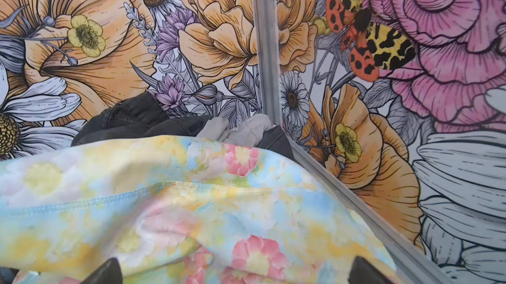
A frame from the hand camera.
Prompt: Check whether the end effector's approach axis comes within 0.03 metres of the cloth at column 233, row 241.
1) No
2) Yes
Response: 1) No

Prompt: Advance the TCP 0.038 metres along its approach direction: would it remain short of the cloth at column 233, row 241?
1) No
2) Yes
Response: 2) Yes

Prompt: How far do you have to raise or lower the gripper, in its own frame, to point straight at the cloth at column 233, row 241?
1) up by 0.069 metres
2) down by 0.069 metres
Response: 2) down by 0.069 metres

